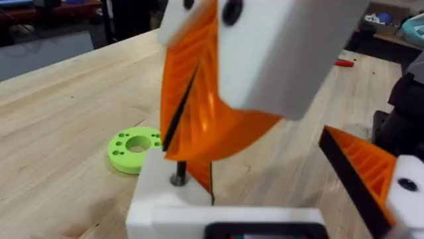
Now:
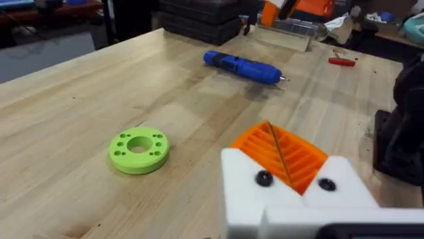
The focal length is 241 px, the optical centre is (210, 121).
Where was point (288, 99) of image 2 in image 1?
hidden
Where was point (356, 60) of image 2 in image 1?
[354, 60]
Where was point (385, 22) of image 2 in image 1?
[384, 23]
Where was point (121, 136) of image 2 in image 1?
[120, 135]
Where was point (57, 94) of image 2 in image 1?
[55, 93]
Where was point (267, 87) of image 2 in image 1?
hidden
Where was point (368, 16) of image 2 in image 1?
[366, 17]
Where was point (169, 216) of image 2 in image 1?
hidden
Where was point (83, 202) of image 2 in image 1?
[81, 202]
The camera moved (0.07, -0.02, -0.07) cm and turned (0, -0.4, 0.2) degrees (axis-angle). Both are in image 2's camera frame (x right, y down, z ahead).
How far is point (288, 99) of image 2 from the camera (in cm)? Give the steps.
Match in image 1: hidden, so can't triangulate
Depth by eye ≈ 55.4 cm
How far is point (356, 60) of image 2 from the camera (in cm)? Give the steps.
Match in image 1: (354, 60)
Lens distortion: small
Without the rotation = (354, 60) rotated by (0, 0.4, -0.2) degrees = (356, 59)
Shift in y = 59 − 60 = -1 px, too small to triangulate
Depth by eye ≈ 77.7 cm
